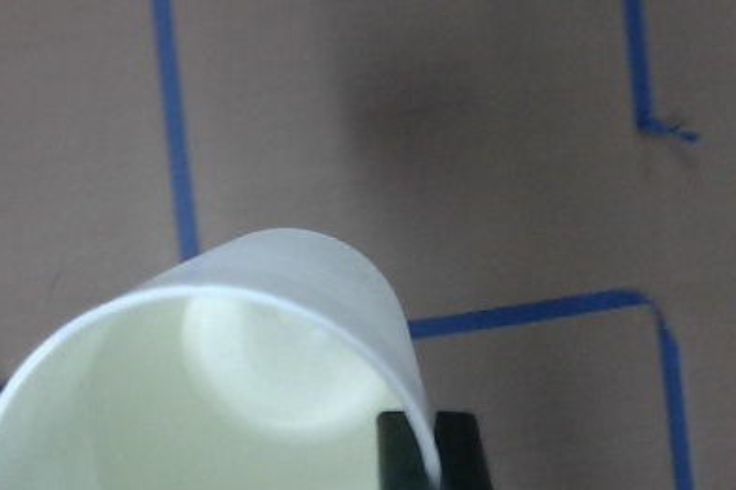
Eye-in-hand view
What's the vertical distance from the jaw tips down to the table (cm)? 28.7 cm
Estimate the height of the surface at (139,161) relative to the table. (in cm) 0.0 cm
